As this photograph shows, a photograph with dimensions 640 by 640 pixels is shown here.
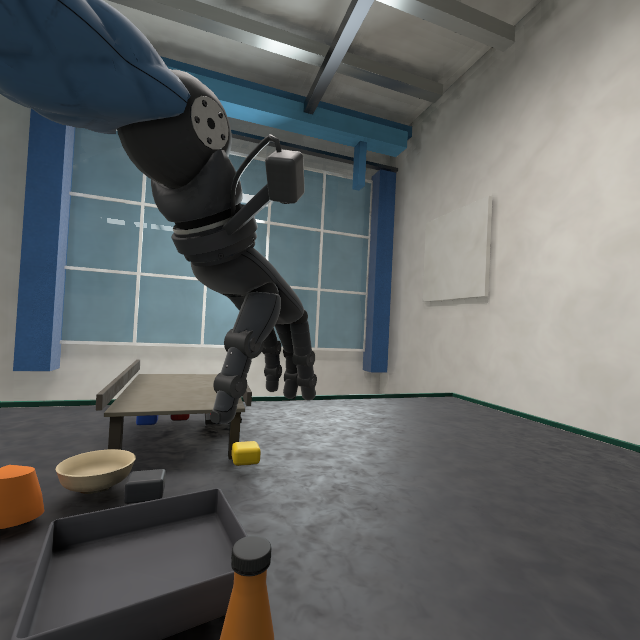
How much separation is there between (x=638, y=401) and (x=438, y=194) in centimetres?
295.8

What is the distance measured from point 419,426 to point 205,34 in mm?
4370

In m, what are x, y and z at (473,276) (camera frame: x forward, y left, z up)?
(3.503, -1.578, 0.447)

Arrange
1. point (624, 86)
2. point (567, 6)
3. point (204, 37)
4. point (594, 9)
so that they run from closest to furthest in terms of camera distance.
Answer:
point (624, 86) < point (594, 9) < point (567, 6) < point (204, 37)

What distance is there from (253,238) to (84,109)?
0.405 feet

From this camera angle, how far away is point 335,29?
3.414m

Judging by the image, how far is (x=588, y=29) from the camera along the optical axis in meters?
2.617

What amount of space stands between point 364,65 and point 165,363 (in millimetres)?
4115

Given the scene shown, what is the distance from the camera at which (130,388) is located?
940mm

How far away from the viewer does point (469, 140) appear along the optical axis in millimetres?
3761

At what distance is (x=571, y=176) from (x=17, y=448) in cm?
358.9

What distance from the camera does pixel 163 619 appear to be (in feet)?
1.098

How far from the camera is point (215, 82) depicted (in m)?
3.772

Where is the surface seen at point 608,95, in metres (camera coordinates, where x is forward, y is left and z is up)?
(2.459, -2.081, 1.620)

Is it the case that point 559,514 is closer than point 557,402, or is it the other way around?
point 559,514

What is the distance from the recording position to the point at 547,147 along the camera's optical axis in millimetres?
2883

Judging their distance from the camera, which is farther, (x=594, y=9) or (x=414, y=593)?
(x=594, y=9)

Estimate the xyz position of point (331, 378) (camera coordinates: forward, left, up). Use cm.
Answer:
(506.8, -17.1, -87.0)

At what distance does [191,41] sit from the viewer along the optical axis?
3.648 m

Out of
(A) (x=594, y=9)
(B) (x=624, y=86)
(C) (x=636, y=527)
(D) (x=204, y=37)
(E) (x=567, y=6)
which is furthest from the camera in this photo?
(D) (x=204, y=37)

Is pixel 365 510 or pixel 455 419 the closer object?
pixel 365 510

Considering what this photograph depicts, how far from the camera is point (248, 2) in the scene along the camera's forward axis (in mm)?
3173

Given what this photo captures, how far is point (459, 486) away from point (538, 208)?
9.835ft
